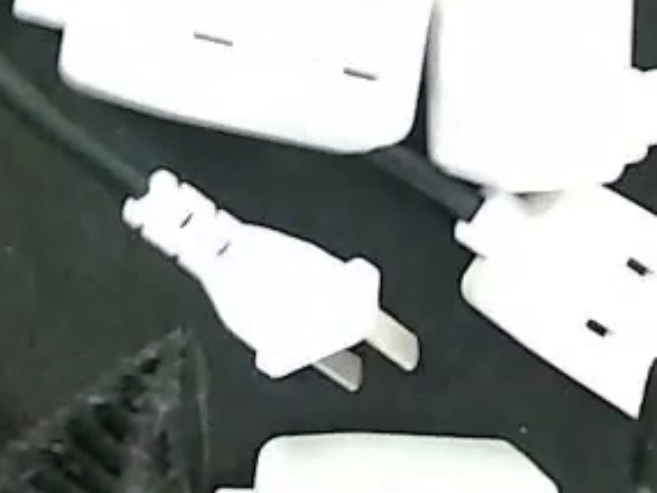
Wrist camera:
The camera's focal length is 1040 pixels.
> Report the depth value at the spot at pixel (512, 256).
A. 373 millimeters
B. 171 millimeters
B
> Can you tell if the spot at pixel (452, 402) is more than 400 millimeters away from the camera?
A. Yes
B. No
B
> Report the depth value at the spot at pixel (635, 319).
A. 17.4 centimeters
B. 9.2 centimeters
A
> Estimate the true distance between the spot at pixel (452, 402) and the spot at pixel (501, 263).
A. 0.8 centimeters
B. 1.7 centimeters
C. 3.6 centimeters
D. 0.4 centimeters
C
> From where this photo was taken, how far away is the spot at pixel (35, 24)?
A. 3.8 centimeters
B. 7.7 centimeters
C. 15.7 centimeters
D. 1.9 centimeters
C
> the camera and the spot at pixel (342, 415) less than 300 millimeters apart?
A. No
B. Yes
B
